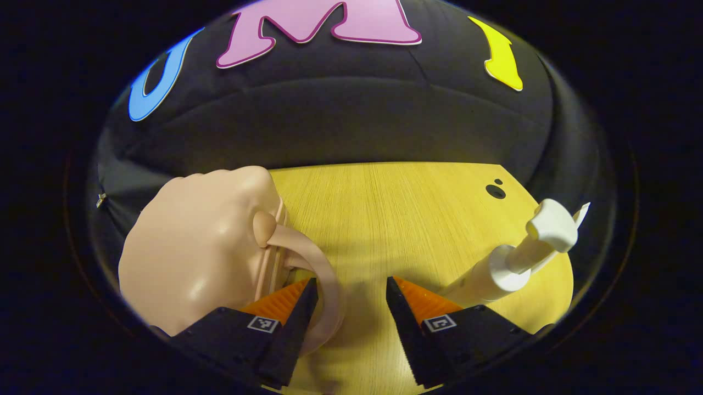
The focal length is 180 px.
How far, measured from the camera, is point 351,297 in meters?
0.19

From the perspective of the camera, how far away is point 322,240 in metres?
0.26

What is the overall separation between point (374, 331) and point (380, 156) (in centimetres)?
39.1

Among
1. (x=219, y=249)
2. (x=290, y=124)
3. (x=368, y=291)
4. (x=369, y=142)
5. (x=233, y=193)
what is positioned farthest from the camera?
(x=369, y=142)

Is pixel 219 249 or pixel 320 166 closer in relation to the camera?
pixel 219 249

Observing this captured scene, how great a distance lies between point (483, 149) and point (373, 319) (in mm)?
511

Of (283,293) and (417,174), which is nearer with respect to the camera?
(283,293)

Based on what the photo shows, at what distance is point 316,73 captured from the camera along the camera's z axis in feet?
0.75

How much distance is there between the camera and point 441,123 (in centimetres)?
32.4

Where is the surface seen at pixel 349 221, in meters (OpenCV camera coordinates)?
(-0.010, 0.038, 0.291)

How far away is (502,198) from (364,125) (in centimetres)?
36.8

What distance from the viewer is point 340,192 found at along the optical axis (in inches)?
13.89

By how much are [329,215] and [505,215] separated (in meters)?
0.36

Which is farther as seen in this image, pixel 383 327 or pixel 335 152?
pixel 335 152

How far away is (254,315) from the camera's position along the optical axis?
64 millimetres

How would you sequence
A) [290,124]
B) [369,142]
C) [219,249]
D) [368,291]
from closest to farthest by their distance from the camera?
[219,249]
[368,291]
[290,124]
[369,142]

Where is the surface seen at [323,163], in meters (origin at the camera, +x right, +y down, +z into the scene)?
(-0.077, -0.106, 0.421)

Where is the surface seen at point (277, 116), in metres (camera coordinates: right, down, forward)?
(-0.157, -0.195, 0.297)

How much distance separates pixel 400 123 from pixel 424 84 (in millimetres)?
114

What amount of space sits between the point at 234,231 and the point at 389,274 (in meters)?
0.19

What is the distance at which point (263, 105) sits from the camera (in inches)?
10.55

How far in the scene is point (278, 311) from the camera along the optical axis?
7.9cm

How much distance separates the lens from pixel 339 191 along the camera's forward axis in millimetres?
356
